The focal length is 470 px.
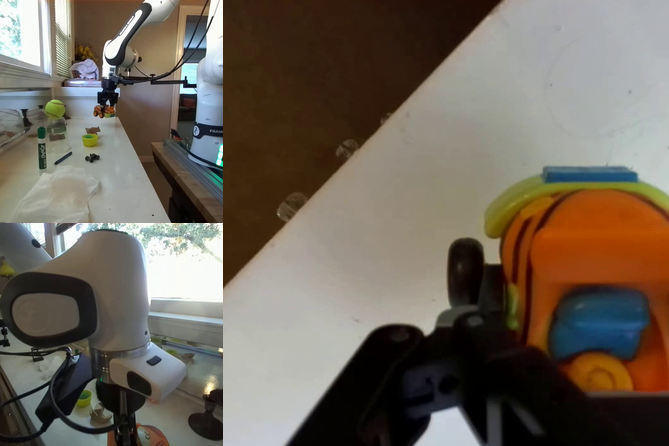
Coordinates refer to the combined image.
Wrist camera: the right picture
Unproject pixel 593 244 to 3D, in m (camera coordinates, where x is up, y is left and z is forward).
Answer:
(-0.006, -0.040, 0.122)

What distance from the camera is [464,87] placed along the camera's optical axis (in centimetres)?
21.0

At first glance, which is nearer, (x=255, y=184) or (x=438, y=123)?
(x=438, y=123)

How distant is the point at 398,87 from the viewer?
95.6 centimetres

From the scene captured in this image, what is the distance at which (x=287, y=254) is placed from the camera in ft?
0.822

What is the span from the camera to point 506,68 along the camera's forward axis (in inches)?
8.06

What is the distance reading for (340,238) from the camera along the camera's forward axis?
24.5 centimetres

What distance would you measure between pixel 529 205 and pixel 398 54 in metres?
0.850

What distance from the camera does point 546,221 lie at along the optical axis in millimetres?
134

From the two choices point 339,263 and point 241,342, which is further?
point 241,342

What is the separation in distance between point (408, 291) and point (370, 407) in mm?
162

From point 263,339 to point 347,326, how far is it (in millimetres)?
47

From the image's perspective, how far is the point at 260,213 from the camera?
1.102m

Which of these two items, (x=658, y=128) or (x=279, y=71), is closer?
(x=658, y=128)

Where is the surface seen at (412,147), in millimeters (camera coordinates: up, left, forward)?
(35, 15, 223)

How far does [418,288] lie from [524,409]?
17.3 cm

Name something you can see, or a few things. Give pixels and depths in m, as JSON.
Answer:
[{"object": "orange toy car", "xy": [615, 252], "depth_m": 0.122}]

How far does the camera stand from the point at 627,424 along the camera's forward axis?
0.084 meters
